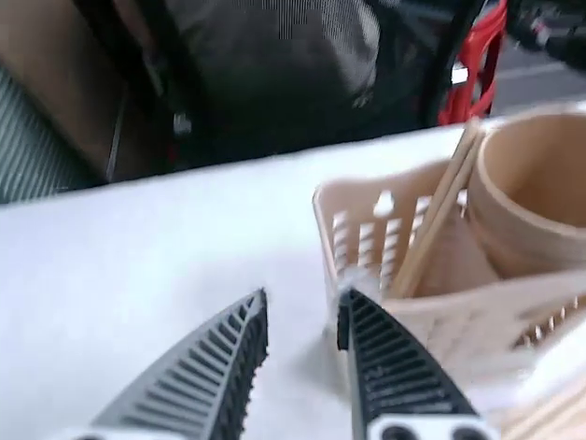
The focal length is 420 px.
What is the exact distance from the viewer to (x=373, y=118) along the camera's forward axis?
679 mm

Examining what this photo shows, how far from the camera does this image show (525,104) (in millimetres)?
1147

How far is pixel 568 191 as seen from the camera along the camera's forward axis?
0.684 feet

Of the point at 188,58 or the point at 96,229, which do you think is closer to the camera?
the point at 96,229

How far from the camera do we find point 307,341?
31.4 cm

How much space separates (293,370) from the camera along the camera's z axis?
303mm

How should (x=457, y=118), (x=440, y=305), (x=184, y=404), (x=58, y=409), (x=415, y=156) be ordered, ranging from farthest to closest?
(x=457, y=118), (x=415, y=156), (x=58, y=409), (x=440, y=305), (x=184, y=404)

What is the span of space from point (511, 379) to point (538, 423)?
28mm

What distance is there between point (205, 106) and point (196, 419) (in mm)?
561

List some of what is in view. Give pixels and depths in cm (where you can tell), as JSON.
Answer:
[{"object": "leaning chopstick", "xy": [437, 220]}, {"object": "basket", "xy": [353, 241]}, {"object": "cups", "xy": [535, 194], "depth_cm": 22.3}]

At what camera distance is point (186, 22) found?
0.49 m

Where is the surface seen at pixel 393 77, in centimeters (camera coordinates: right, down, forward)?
(14.8, -21.1, 63.0)

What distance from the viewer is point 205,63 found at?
0.54 metres

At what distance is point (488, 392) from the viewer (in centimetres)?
27.8

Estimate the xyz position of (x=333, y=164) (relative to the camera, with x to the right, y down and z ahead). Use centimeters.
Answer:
(3.9, -5.3, 40.5)

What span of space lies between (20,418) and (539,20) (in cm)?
161.2

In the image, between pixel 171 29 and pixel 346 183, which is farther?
pixel 171 29

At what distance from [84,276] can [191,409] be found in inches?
12.26
